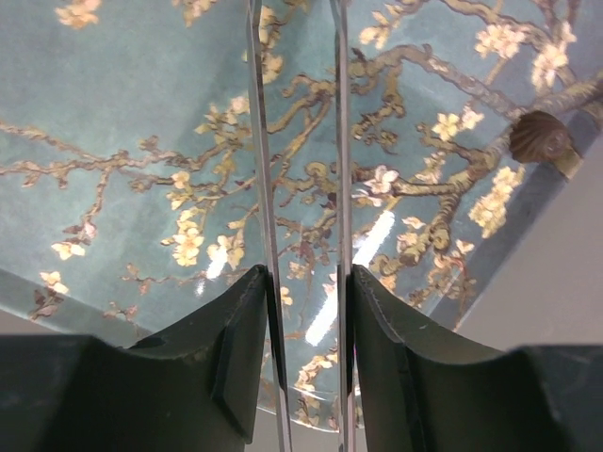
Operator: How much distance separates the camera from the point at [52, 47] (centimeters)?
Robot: 17.1 cm
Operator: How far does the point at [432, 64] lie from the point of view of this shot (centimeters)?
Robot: 19.3 cm
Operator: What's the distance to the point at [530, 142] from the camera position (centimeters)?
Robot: 20.6 cm
